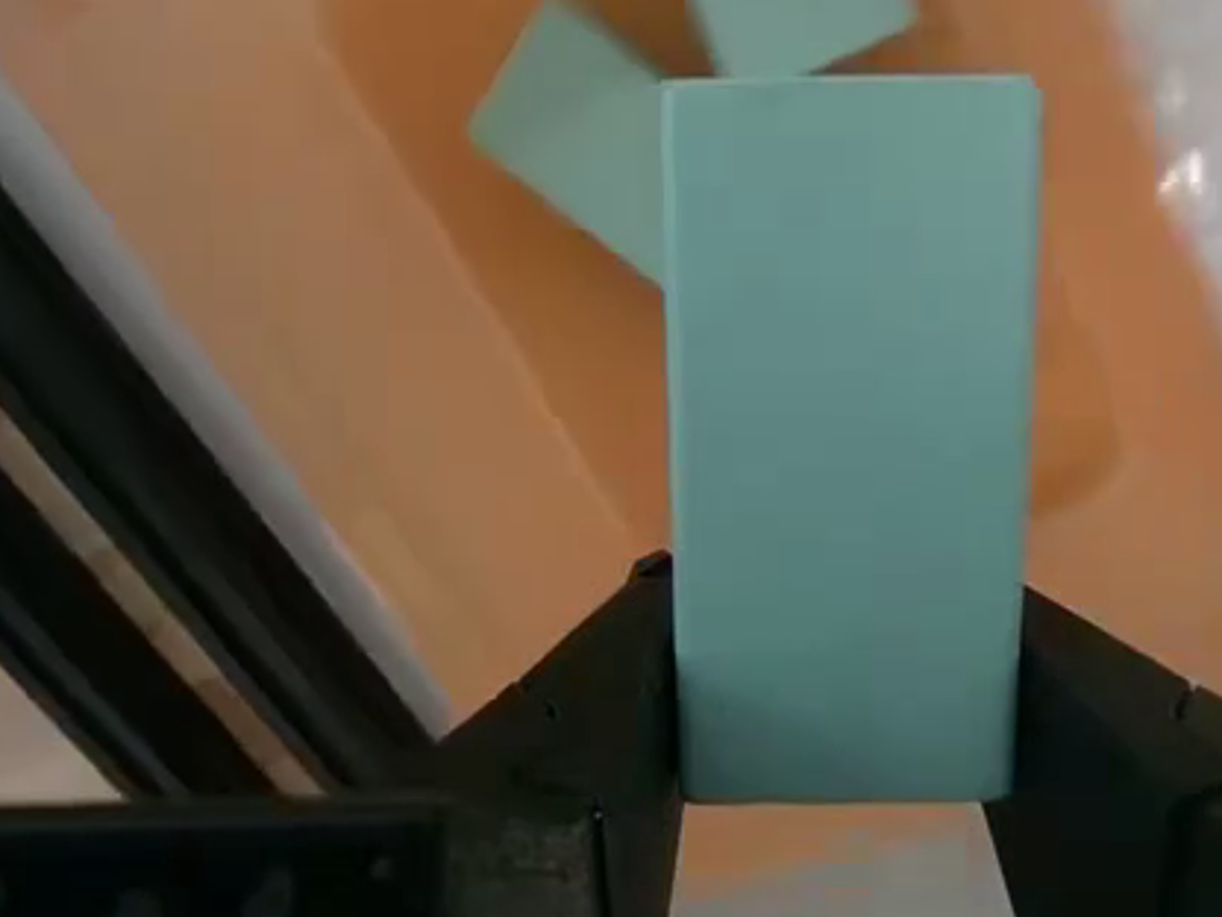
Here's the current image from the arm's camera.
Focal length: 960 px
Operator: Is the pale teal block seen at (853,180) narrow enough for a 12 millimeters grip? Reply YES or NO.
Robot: NO
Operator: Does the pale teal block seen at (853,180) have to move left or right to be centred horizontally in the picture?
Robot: left
